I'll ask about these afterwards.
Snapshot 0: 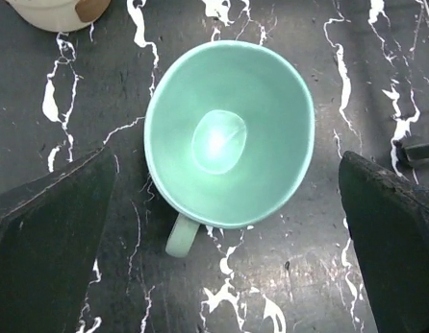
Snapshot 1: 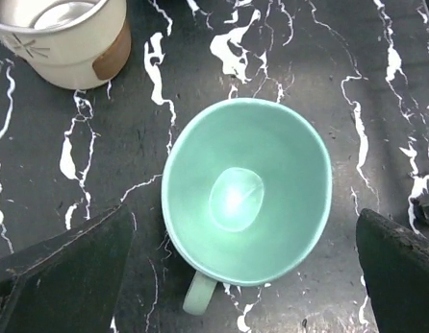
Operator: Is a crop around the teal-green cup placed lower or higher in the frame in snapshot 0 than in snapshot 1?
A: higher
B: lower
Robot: A
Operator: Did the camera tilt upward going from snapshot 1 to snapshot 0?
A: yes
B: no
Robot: B
